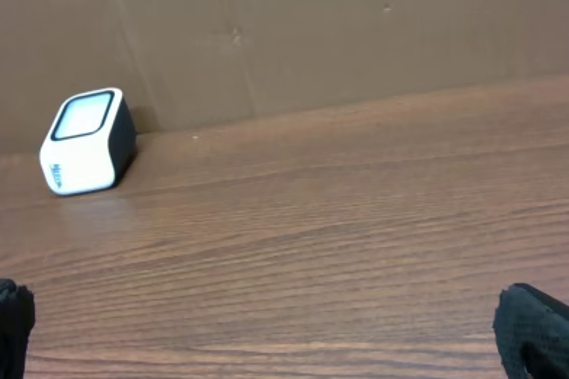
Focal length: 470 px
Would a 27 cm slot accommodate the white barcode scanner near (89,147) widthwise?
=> Yep.
